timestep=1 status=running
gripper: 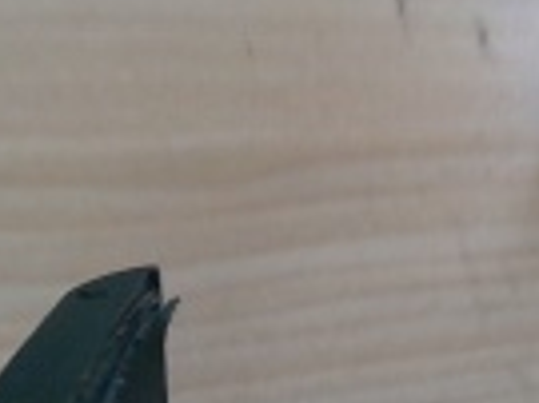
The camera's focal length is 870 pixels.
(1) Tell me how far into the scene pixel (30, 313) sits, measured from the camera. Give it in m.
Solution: 0.172 metres
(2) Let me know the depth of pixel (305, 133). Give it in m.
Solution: 0.208 metres
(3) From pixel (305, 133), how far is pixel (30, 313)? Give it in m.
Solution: 0.077 metres
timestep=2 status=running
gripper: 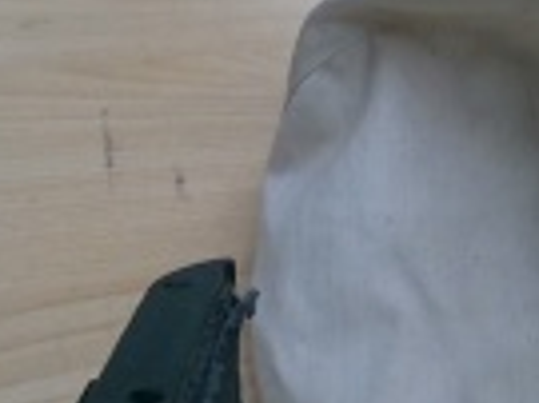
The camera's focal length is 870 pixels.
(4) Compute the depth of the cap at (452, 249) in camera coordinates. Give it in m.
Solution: 0.212 metres
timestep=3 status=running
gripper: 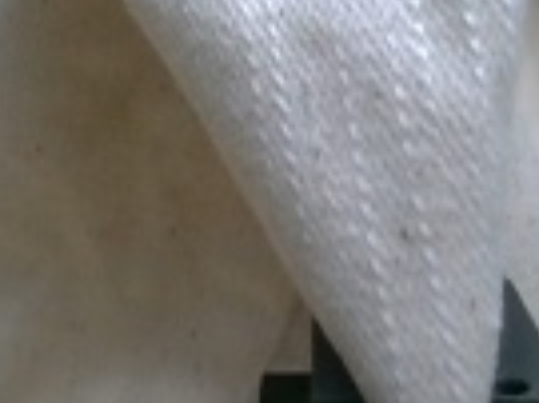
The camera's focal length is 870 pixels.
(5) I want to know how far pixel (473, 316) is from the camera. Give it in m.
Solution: 0.083 metres
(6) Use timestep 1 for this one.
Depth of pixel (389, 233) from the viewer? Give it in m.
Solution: 0.190 metres
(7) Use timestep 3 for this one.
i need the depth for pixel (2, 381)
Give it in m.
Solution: 0.143 metres
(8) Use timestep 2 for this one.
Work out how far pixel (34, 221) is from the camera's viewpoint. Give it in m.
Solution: 0.263 metres
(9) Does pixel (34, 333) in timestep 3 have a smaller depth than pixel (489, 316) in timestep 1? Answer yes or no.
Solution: yes
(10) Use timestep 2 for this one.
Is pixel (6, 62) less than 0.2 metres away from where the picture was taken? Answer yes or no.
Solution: no
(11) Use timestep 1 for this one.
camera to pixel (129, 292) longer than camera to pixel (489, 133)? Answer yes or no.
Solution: no
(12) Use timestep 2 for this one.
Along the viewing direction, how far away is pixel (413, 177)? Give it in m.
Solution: 0.218 metres
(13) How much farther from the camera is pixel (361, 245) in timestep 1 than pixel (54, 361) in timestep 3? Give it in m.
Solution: 0.046 metres
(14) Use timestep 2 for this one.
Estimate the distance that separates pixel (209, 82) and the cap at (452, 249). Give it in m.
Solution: 0.136 metres
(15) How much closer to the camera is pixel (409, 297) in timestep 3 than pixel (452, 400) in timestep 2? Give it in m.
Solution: 0.113 metres
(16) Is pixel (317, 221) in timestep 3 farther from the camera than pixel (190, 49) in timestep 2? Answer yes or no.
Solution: no
